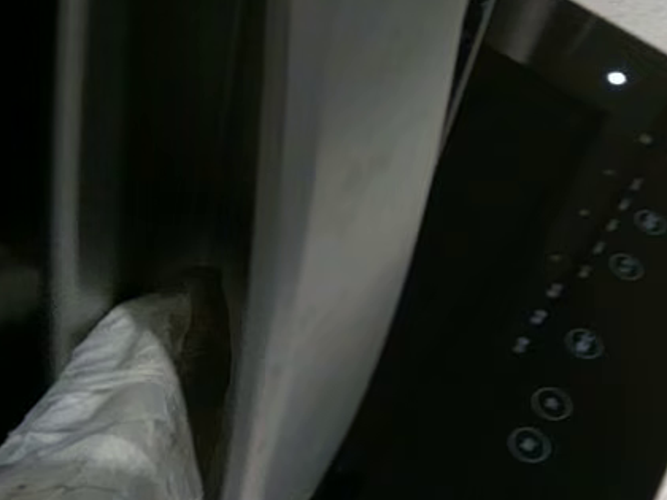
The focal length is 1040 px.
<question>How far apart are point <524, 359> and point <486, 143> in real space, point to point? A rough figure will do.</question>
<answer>About 4in, straight-line.</answer>
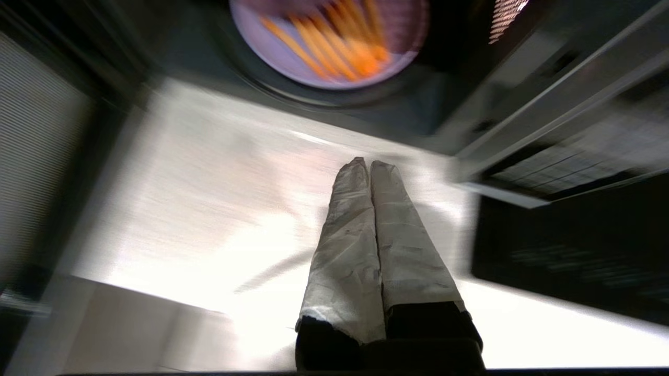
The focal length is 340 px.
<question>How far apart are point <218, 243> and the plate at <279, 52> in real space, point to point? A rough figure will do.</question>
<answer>About 9in, straight-line.</answer>
